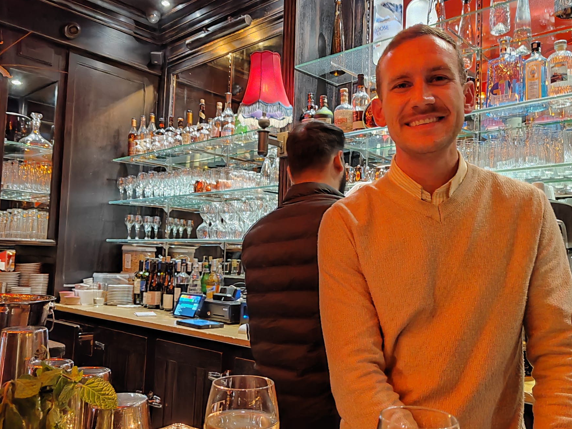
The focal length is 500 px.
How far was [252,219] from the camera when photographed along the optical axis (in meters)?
3.61

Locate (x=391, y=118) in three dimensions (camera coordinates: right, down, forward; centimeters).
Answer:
(27, -24, 127)

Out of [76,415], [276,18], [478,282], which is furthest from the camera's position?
[276,18]

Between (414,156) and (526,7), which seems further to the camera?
(526,7)

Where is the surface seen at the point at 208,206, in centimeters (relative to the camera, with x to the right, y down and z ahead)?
(-61, -6, 392)

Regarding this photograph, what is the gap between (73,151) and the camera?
4.26 m

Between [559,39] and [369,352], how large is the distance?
206cm

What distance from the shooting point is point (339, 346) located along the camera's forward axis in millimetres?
1179

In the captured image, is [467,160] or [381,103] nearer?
[381,103]

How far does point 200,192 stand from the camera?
388 cm

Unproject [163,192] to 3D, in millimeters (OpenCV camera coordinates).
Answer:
(-1038, -182, 4243)

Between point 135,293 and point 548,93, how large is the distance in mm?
3281

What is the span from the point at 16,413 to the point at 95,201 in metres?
4.00

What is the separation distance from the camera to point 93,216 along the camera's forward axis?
14.4 ft

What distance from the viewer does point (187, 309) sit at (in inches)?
127

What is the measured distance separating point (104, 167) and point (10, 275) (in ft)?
3.87

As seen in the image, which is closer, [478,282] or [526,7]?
[478,282]

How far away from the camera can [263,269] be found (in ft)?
6.03

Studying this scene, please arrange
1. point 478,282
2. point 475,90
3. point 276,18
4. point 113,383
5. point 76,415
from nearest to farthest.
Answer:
point 76,415 → point 478,282 → point 475,90 → point 113,383 → point 276,18

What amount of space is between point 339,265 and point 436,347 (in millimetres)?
301

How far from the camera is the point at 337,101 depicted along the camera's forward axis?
336 centimetres

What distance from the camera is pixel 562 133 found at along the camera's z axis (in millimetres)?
2259

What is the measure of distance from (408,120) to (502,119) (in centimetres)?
152
